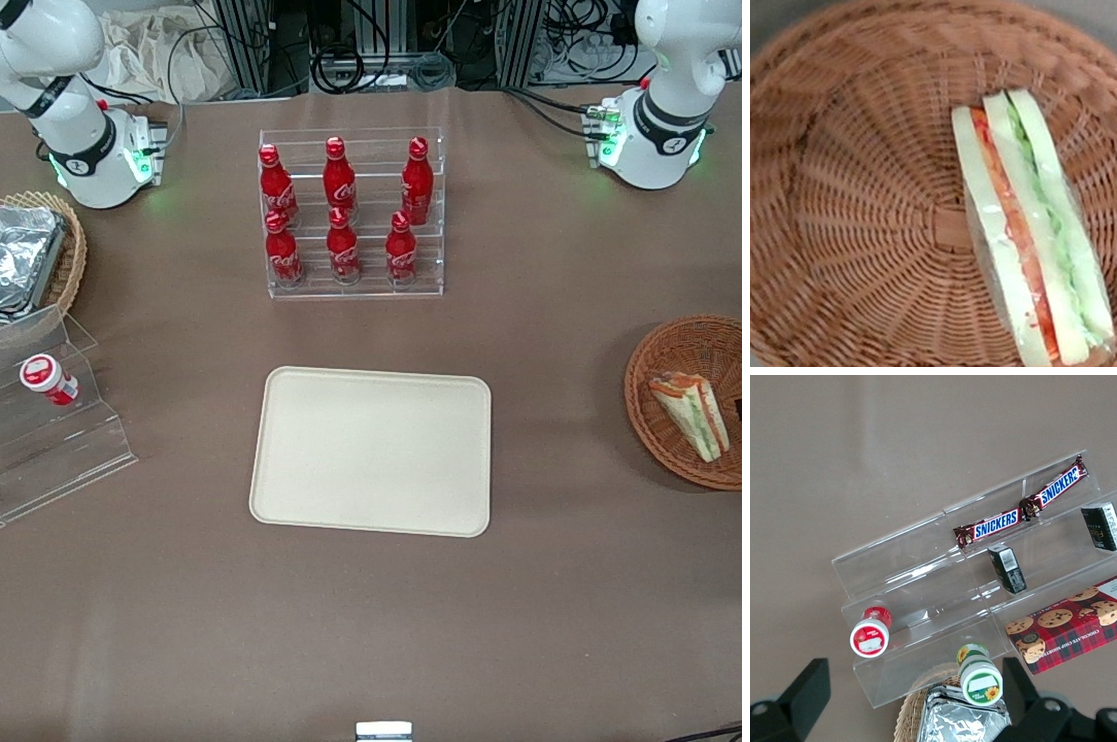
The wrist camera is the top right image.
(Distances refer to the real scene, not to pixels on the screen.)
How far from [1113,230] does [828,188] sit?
0.591 feet

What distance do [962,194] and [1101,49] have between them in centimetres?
12.9

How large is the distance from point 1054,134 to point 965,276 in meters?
0.111

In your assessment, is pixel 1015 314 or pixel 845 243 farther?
pixel 845 243

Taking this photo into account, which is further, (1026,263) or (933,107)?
(933,107)

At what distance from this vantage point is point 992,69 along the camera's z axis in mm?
347

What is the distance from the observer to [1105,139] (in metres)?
0.347

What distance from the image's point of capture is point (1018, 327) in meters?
0.279

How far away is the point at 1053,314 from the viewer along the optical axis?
0.277 metres

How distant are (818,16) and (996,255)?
0.149m

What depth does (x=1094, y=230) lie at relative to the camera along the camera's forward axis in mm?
365

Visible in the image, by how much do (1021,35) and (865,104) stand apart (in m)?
0.116

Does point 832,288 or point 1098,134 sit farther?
point 832,288

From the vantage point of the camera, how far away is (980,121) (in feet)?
1.092

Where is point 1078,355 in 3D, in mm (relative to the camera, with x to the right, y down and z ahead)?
(65, 77, 272)

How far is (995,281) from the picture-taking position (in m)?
0.309

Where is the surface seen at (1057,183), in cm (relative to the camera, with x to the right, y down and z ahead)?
(6.3, 0.0, 30.5)

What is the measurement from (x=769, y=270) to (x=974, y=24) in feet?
0.694

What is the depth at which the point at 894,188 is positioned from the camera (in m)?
0.387

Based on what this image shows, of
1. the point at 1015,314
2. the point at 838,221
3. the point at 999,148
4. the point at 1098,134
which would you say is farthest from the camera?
the point at 838,221

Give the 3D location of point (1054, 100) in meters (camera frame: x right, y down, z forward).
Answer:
(0.070, -0.048, 0.343)

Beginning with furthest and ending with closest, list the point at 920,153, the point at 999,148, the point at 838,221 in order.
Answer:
1. the point at 838,221
2. the point at 920,153
3. the point at 999,148

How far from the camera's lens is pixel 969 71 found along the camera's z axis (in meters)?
0.350
